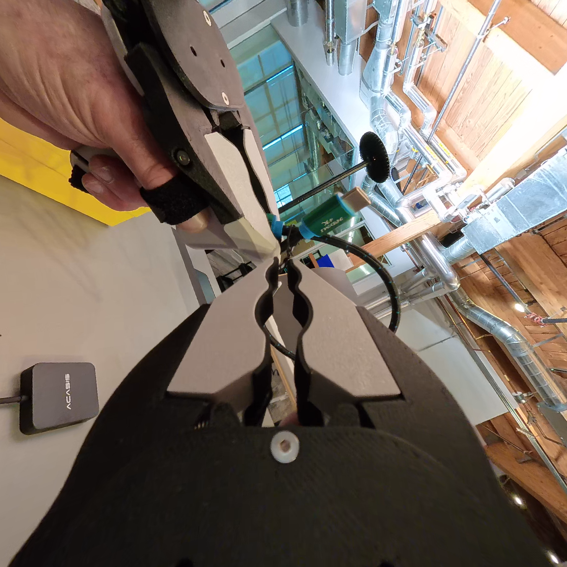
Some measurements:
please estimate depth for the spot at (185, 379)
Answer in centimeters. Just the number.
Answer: 6.7
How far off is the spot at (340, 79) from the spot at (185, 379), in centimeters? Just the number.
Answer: 464.2
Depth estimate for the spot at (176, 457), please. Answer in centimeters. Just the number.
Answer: 4.8
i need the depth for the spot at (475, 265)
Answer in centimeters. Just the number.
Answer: 350.3
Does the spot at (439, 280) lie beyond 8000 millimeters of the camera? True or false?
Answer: false
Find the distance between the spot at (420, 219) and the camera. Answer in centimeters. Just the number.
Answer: 284.4
